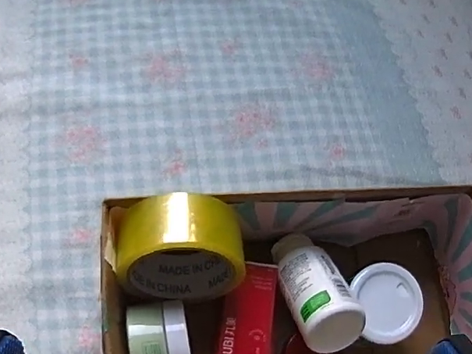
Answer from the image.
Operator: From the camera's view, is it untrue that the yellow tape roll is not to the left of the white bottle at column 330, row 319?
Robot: Yes.
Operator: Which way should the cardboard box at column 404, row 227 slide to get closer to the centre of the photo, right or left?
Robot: Left.
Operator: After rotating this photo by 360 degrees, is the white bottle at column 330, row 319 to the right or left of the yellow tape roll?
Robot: Right.
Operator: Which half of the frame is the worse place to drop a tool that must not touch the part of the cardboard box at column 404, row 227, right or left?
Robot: Right.
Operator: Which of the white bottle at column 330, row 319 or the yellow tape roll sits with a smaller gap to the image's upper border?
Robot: The yellow tape roll.
